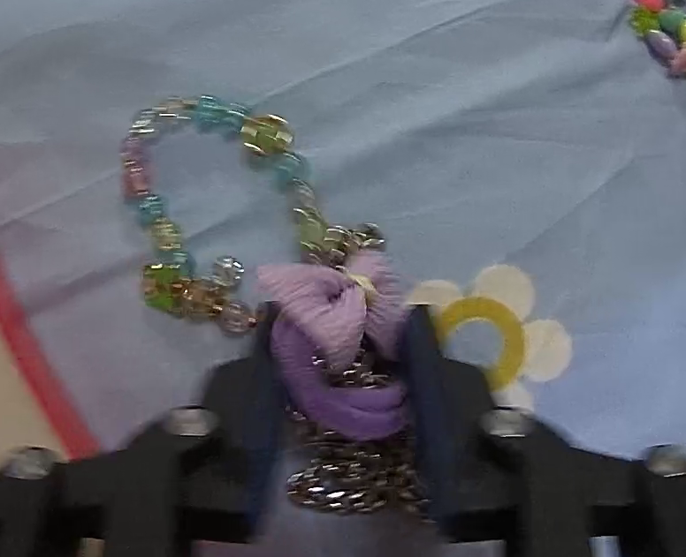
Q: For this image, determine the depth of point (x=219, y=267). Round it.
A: Around 14cm.
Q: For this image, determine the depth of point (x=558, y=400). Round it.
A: Around 13cm.
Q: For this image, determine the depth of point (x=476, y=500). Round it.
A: Around 7cm.
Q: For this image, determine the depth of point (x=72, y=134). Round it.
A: Around 14cm.
